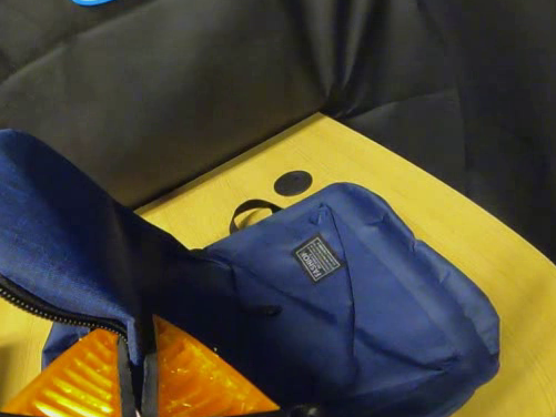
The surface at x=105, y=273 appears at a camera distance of 11.8 centimeters.
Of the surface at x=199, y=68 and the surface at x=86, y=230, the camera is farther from the surface at x=199, y=68.
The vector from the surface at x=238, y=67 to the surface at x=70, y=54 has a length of 24.4 centimeters.
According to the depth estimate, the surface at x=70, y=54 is 35.2 centimeters from the camera.
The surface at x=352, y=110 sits 65.1 centimeters from the camera.
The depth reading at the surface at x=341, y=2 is 49.1 centimeters.
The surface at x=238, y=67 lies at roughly 48.9 centimeters from the camera.
